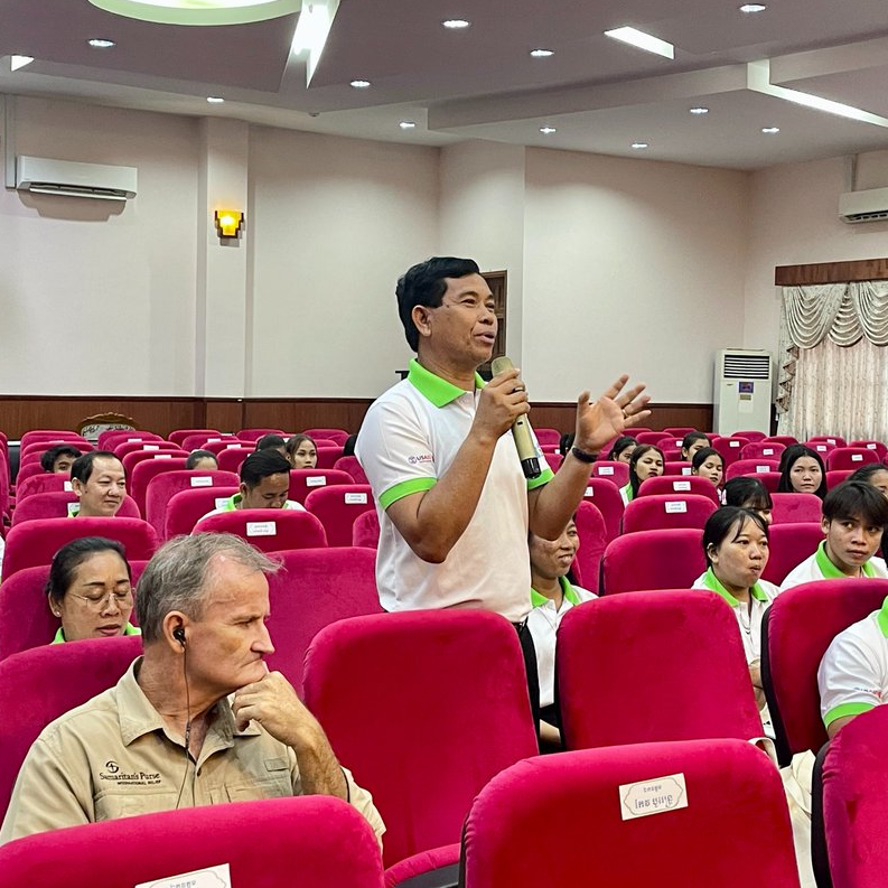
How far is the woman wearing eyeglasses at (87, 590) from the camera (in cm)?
328.1
